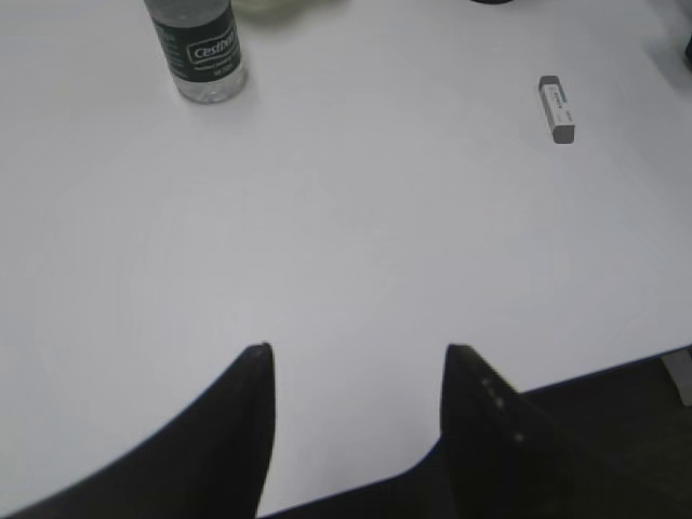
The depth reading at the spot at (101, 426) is 0.313 m.
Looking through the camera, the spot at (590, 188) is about 0.408 m away.
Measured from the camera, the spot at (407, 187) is 0.403 m away.
